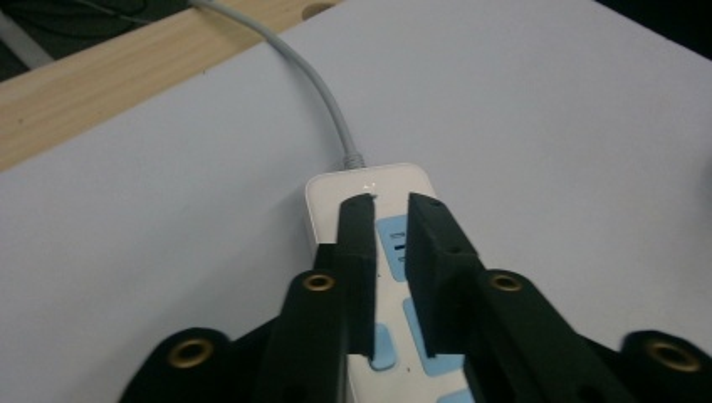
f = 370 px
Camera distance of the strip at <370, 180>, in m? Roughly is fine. It's 0.20 metres away.
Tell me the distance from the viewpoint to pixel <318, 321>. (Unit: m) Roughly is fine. Somewhere near 0.06 metres.
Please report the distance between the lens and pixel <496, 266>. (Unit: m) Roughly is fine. I'd say 0.22 metres.
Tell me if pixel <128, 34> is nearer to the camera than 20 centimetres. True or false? false
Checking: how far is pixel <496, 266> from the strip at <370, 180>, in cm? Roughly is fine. ~9 centimetres
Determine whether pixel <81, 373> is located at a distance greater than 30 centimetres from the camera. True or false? false
